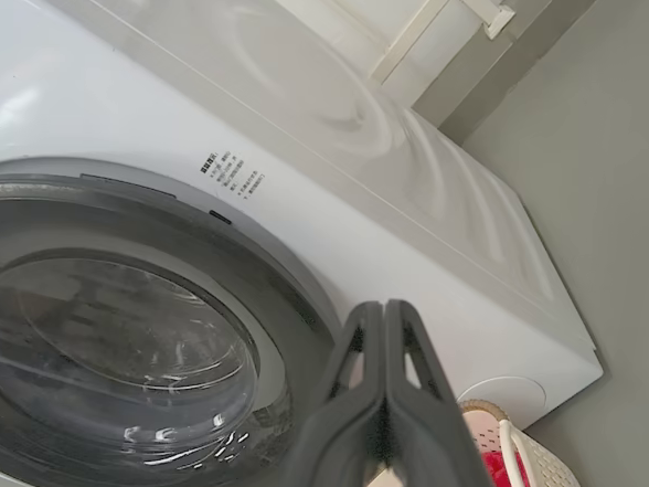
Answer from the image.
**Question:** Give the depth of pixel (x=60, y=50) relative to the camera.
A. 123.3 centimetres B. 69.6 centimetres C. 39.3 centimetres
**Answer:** C

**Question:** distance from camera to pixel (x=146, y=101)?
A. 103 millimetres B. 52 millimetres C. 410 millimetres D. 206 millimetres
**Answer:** C

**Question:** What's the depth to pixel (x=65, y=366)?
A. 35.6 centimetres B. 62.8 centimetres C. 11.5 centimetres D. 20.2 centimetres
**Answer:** B

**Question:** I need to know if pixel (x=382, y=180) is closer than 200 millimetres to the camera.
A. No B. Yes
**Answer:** A

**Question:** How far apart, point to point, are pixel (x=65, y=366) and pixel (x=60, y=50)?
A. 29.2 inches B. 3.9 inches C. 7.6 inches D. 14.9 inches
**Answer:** D

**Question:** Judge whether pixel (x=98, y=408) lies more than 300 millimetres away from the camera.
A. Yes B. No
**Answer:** A

